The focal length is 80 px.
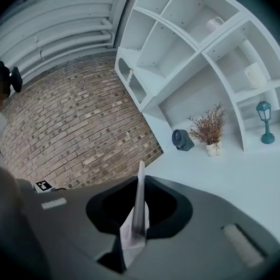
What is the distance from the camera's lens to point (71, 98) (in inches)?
28.20

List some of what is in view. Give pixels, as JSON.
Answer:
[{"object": "calculator", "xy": [140, 202]}]

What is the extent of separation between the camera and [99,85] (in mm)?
844

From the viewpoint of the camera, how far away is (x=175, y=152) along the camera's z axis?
2.426ft

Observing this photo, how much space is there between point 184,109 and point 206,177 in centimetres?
62.7

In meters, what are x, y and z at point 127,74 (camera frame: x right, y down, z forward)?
(-0.146, -0.717, 0.756)

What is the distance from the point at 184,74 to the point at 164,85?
14.6 cm

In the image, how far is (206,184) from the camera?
0.264 m

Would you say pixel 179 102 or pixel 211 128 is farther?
pixel 179 102

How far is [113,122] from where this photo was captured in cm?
86.2

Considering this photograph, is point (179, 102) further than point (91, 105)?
No

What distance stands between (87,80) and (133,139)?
94.4 centimetres

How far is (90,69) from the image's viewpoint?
81.5 cm

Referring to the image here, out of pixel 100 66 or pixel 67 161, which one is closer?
pixel 67 161

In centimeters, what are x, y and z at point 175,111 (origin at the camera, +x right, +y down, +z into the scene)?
(37.3, -29.8, 81.0)

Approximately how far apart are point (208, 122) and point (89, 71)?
1.377m

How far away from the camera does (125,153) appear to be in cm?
86.8

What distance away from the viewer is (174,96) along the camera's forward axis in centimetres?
72.0
